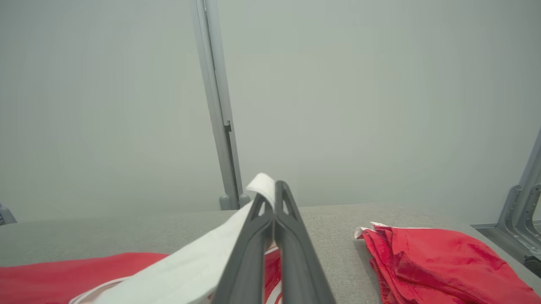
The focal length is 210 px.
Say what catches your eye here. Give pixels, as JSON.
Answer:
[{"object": "white fabric", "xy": [181, 270]}]

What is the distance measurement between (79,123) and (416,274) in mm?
959

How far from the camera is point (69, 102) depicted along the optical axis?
0.662 m

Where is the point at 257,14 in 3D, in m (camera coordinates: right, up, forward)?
(-0.030, 0.417, 0.553)

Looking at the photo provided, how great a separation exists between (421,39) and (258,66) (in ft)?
1.490

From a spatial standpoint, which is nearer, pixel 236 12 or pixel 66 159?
pixel 236 12

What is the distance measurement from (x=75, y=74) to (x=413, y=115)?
3.456ft

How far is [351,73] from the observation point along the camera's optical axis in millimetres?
591

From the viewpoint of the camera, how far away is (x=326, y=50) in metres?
0.574

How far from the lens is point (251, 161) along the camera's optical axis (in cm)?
70.6

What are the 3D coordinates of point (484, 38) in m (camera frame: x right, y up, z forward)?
(0.594, 0.360, 0.533)

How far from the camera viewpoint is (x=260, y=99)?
63.2 cm

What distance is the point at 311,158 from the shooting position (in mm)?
689

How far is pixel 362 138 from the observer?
2.150ft

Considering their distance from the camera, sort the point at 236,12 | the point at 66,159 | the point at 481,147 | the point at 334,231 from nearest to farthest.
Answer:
the point at 334,231 < the point at 236,12 < the point at 481,147 < the point at 66,159

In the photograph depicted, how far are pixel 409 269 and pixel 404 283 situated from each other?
0.053 ft

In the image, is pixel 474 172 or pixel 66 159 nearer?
pixel 474 172

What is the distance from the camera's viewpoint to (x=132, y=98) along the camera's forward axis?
652mm
